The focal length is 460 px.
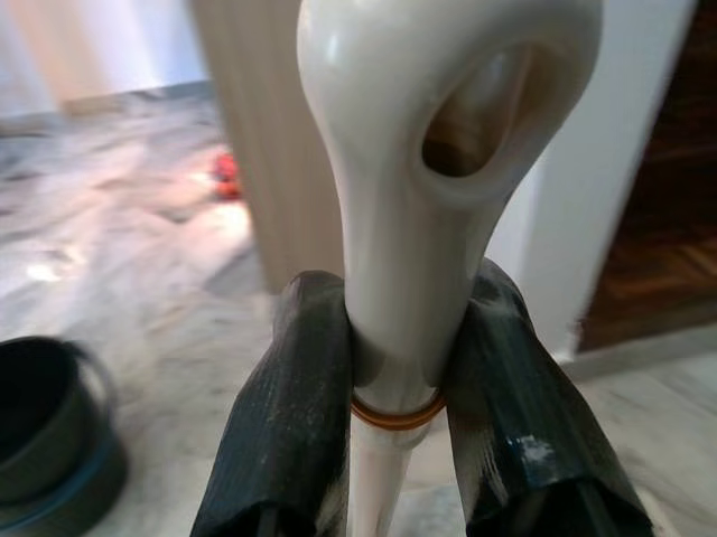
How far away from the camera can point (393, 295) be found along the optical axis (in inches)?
2.69

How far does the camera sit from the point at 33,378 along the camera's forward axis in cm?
86.4

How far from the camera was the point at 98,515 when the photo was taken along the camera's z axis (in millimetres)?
828

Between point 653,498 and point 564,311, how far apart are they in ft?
1.180

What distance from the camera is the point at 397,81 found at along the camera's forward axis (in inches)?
2.88

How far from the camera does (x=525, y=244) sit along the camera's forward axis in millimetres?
720

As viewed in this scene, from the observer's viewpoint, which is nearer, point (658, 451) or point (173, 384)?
point (658, 451)

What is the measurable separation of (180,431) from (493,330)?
3.317ft

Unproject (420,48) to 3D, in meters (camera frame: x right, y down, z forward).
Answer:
(0.009, -0.033, 0.069)

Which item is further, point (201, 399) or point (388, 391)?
point (201, 399)

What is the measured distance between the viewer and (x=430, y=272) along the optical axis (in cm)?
6.5

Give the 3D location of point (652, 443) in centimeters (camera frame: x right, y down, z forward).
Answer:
(53.6, 32.8, 84.8)

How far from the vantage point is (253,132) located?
960 mm

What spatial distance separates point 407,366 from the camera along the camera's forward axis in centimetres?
7.9

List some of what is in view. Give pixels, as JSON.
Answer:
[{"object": "cream broom handle", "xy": [433, 203]}]

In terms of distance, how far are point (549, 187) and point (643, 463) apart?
562 mm

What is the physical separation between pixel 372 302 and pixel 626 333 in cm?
94.0
